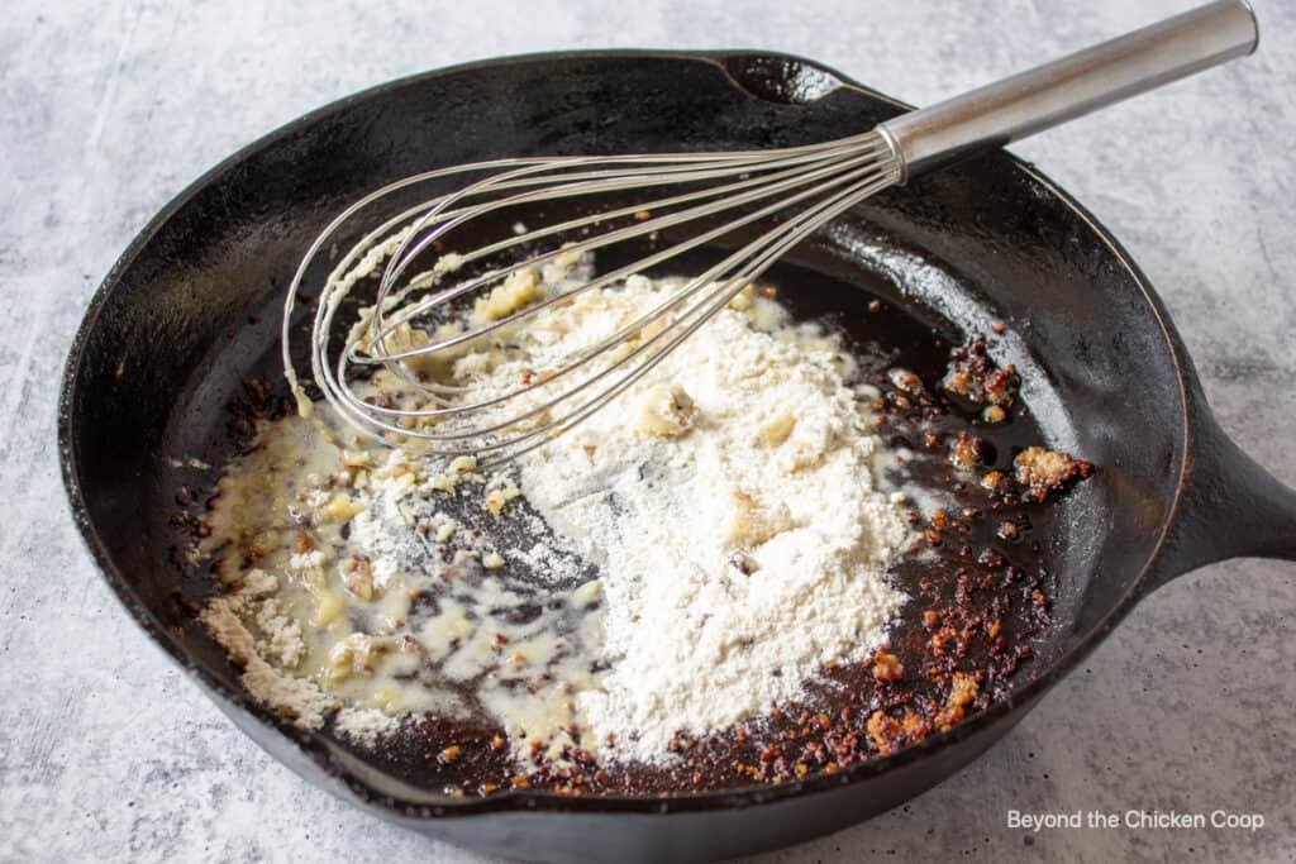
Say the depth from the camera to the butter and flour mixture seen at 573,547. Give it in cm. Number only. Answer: 57.0
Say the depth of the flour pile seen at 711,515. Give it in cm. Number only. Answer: 56.9
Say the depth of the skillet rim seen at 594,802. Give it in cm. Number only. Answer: 46.2
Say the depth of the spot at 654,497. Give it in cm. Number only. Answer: 57.8
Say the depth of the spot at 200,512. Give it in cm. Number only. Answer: 57.5
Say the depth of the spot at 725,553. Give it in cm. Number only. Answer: 56.0
